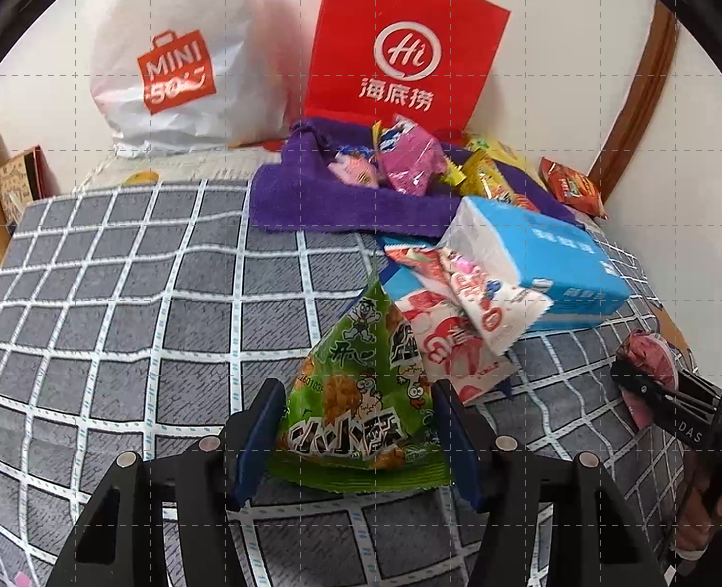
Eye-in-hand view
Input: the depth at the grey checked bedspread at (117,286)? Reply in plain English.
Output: Relative to the camera, the grey checked bedspread at (117,286) sits at a depth of 14.4 centimetres.
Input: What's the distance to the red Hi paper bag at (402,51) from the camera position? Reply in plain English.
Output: The depth at the red Hi paper bag at (402,51) is 27.9 centimetres.
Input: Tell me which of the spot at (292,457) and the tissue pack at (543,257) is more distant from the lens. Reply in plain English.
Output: Between the spot at (292,457) and the tissue pack at (543,257), the greater distance from the camera belongs to the tissue pack at (543,257).
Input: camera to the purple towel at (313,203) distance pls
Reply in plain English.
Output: The distance from the camera to the purple towel at (313,203) is 20.3 centimetres.
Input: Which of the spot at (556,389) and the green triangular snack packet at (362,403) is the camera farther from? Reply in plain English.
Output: Of the spot at (556,389) and the green triangular snack packet at (362,403), the more remote from the camera is the spot at (556,389).
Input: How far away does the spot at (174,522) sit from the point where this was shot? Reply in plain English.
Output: From the lens, the spot at (174,522) is about 7.3 centimetres away.
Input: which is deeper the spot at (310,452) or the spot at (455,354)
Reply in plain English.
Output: Given the spot at (310,452) and the spot at (455,354), the farther one from the lens is the spot at (455,354).
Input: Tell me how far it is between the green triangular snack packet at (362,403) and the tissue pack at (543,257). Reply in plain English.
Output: The distance of the green triangular snack packet at (362,403) from the tissue pack at (543,257) is about 14.4 centimetres.
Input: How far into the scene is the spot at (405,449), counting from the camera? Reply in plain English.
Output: The spot at (405,449) lies at roughly 9.5 centimetres from the camera.
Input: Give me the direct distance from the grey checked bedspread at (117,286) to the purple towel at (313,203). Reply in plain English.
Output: Taking depth into account, the grey checked bedspread at (117,286) and the purple towel at (313,203) are 14.6 centimetres apart.
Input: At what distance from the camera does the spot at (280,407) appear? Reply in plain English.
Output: The distance from the camera to the spot at (280,407) is 10.0 centimetres.
